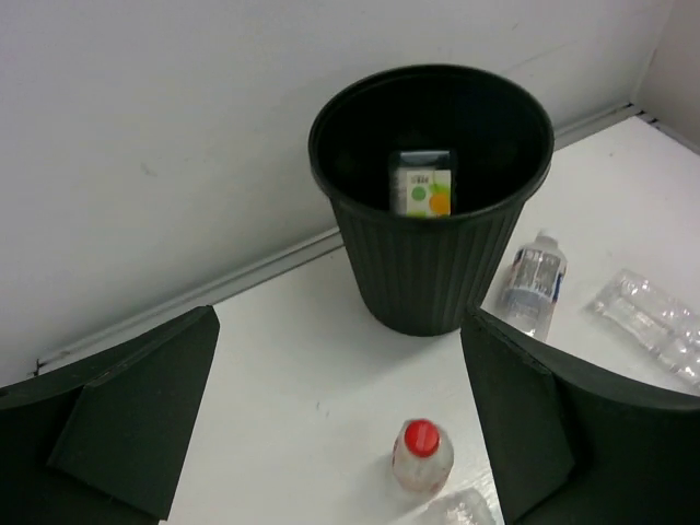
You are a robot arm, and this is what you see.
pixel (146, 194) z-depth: 22.2 in.
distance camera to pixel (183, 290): 28.0 in.
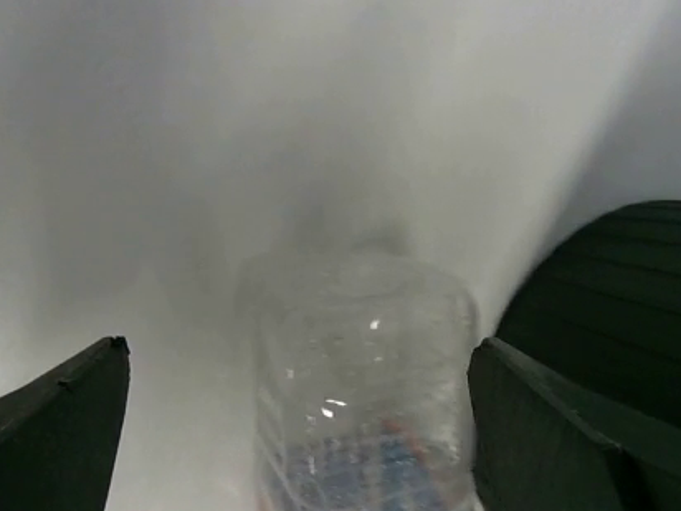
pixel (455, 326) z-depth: 7.9 in.
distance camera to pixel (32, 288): 7.6 in.
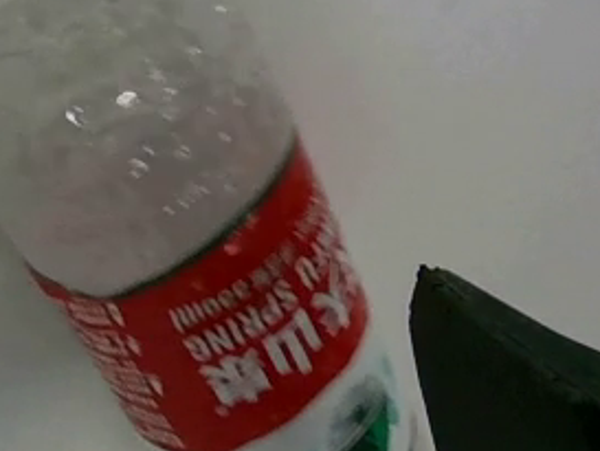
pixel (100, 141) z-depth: 5.9 in.
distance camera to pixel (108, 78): 5.8 in.
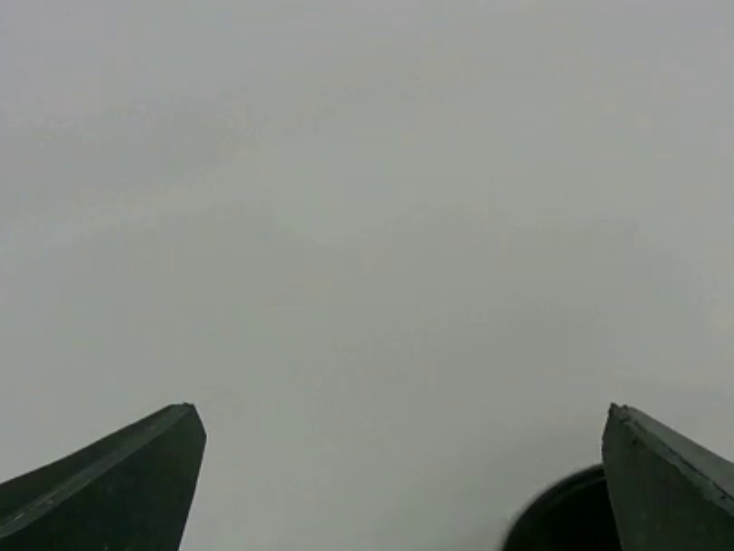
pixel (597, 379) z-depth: 24.2 in.
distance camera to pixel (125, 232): 19.2 in.
